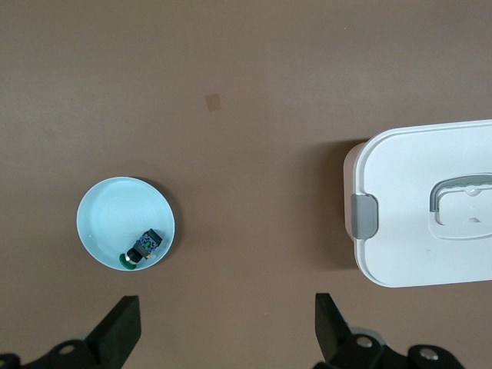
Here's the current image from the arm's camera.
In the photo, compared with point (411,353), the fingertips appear higher.
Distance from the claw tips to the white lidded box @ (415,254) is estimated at 14.8 in.
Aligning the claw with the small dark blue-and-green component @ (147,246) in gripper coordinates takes 7.1 in to the left and 3.2 in down.
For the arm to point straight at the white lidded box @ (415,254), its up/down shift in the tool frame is 2.3 in down.
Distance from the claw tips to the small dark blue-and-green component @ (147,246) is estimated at 17.1 in.
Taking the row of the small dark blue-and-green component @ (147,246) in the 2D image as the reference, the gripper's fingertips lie below it.
